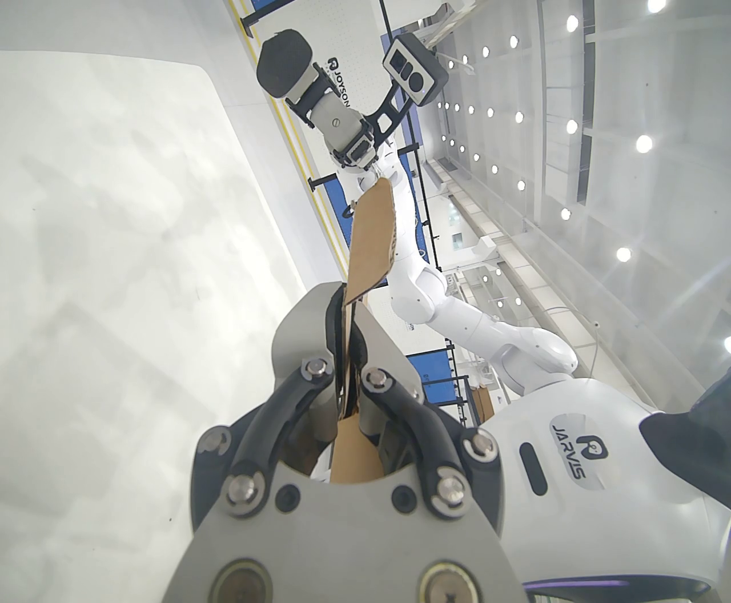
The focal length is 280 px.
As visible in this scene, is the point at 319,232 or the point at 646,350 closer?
the point at 319,232

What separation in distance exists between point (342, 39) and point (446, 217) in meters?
4.92

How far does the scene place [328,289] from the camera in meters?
0.13

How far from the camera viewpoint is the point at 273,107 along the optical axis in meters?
2.51

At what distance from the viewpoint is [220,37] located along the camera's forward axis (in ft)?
5.89

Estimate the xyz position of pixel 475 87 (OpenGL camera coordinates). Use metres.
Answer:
(2.712, 4.703, -5.610)

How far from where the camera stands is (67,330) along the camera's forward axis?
22.1 cm

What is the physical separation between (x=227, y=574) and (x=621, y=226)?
5271mm

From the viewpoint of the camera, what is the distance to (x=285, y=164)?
2512mm

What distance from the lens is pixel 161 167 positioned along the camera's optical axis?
1.168ft

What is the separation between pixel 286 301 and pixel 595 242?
207.86 inches

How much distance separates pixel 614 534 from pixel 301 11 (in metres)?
3.32

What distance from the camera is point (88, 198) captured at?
0.26 metres

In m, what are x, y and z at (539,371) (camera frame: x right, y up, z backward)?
(0.370, -0.126, -0.518)

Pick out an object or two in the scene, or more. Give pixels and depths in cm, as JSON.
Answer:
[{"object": "carton", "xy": [369, 245], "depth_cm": 11.7}]

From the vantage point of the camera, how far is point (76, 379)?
0.723ft

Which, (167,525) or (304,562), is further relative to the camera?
(167,525)

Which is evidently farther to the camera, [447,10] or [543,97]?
[447,10]
